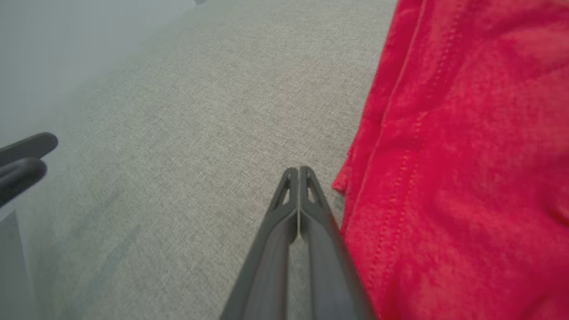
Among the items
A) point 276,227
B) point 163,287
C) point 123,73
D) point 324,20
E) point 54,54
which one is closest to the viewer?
point 276,227

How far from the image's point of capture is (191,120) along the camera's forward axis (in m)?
0.20

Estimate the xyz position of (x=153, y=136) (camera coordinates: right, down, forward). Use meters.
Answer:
(-0.114, -0.021, 0.203)

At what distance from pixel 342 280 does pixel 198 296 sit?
9.2cm

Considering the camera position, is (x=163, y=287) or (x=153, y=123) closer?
(x=163, y=287)

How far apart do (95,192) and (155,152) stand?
0.06 meters

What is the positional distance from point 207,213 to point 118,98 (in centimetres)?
22.2

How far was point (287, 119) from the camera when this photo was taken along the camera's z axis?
0.533 feet

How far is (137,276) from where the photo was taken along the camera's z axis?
0.14 meters

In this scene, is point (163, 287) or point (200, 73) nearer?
point (163, 287)

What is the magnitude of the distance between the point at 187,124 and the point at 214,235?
0.10m

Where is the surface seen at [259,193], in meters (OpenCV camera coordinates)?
(-0.014, 0.020, 0.136)

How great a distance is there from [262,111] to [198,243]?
9.9 centimetres

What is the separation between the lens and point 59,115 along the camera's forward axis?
12.00 inches

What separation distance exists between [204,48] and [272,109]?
16.2 centimetres

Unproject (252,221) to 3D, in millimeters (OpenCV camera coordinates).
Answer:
(-18, 33, 128)

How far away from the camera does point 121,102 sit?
25.9cm

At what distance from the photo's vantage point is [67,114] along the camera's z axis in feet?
0.97

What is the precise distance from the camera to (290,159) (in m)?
0.14

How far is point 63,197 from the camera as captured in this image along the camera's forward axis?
0.21m

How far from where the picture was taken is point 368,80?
163 millimetres

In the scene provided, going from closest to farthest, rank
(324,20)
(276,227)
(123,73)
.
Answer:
(276,227)
(324,20)
(123,73)

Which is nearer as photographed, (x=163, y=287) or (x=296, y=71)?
(x=163, y=287)
